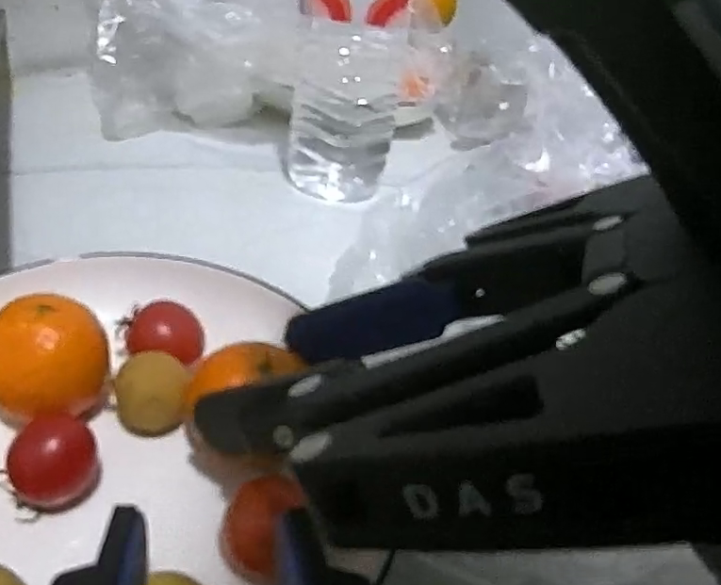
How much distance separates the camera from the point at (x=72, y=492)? ~13.8 cm
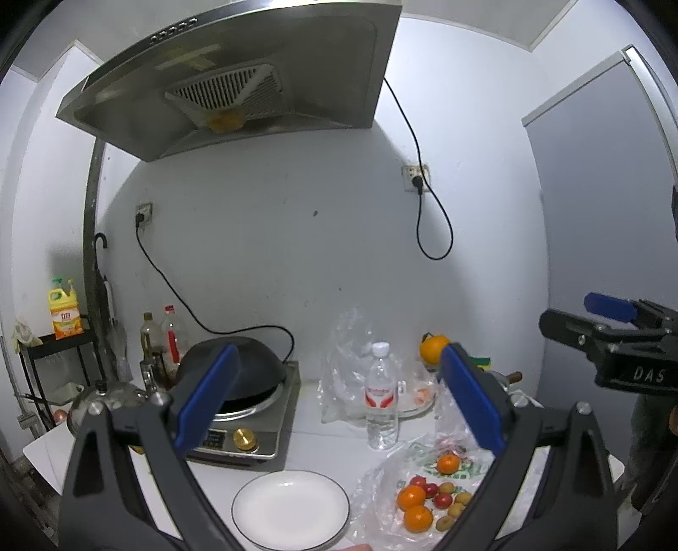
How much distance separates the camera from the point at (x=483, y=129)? ~77.6 cm
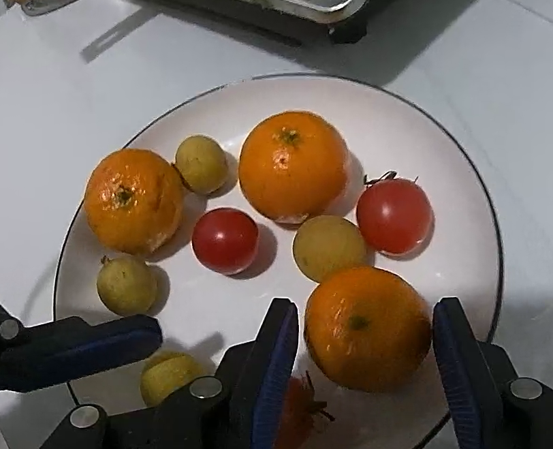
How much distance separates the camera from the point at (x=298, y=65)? ~24.1 cm
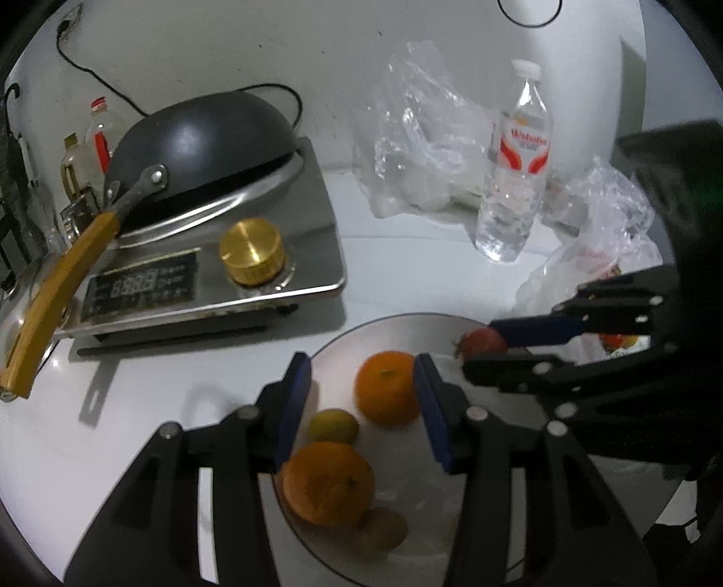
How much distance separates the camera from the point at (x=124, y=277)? ~16.3 cm
